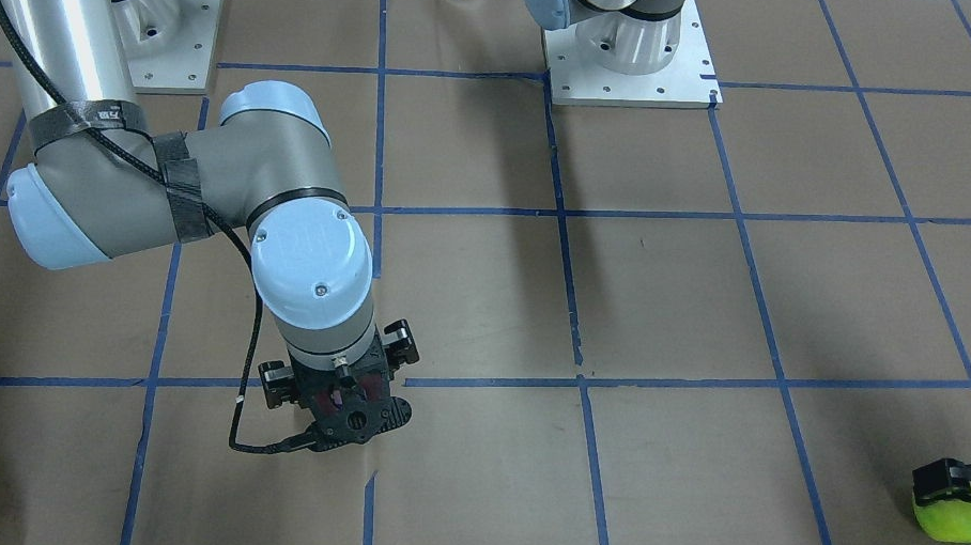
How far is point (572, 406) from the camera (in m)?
0.85
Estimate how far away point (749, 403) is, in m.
0.86
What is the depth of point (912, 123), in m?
1.09
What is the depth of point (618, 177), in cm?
101.9
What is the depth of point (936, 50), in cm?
116.2
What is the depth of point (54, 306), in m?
0.88
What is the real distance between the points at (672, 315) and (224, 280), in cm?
54.9
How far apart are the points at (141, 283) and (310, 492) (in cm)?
33.2
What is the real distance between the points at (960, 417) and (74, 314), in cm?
104.0
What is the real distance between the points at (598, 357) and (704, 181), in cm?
32.2
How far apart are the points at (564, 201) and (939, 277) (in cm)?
48.6
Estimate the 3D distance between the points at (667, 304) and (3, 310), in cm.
79.7
